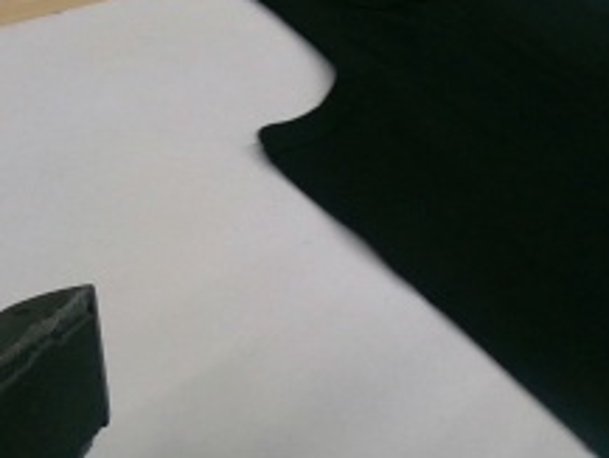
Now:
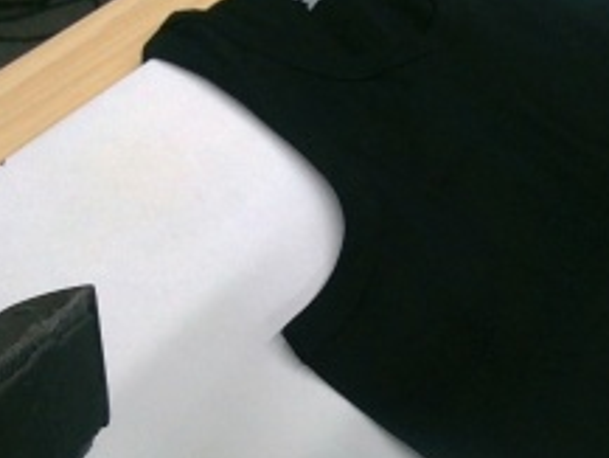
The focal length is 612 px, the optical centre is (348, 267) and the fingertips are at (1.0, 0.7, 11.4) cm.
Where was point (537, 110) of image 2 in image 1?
[525, 47]
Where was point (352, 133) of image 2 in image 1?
[359, 34]
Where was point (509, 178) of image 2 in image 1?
[489, 80]
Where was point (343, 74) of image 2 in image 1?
[363, 3]
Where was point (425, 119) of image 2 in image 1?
[425, 37]
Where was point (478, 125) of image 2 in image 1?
[470, 47]
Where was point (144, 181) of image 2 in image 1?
[173, 40]
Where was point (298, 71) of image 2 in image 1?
out of view
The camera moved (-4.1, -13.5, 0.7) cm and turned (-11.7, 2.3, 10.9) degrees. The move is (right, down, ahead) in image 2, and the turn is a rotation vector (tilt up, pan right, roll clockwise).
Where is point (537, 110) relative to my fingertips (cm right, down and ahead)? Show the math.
Same point in image 1: (525, 47)
Lens distortion: small
Corrected for the turn = (525, 47) rotated by (11.7, -2.3, -10.9) degrees = (455, -135)
Disparity in y = -135 - 110 = -245 px
Pixels from centre = -135 - 267 = -402 px
Depth = (focal length * move down - pixels from centre * move ahead) / disparity = (612 * (-13.5) - (-402) * 0.7) / (-245) = (-8262 - (-281.4)) / (-245) = -7980.6 / (-245) = 32.6 cm
Right of the camera = (x - centre x) * depth / focal length = (537 - 348) * 32.6 / 612 = 10.1 cm
Down from the camera = (y - centre y) * depth / focal length = (110 - 267) * 32.6 / 612 = -8.4 cm
Offset = (right, down, depth) - fingertips = (10.1, -8.4, 32.6) - (1.0, 0.7, 11.4) = (9.1, -9.1, 21.2) cm
If I closed now, would that point be between the fingertips? no
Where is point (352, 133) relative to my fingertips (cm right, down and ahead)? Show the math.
Same point in image 1: (359, 34)
Lens distortion: small
Corrected for the turn = (359, 34) rotated by (11.7, -2.3, -10.9) degrees = (272, -118)
Disparity in y = -118 - 133 = -251 px
Pixels from centre = -118 - 267 = -385 px
Depth = (focal length * move down - pixels from centre * move ahead) / disparity = (612 * (-13.5) - (-385) * 0.7) / (-251) = (-8262 - (-269.5)) / (-251) = -7992.5 / (-251) = 31.8 cm
Right of the camera = (x - centre x) * depth / focal length = (352 - 348) * 31.8 / 612 = 0.2 cm
Down from the camera = (y - centre y) * depth / focal length = (133 - 267) * 31.8 / 612 = -7.0 cm
Offset = (right, down, depth) - fingertips = (0.2, -7.0, 31.8) - (1.0, 0.7, 11.4) = (-0.8, -7.7, 20.4) cm
If I closed now, would that point be between the fingertips? no
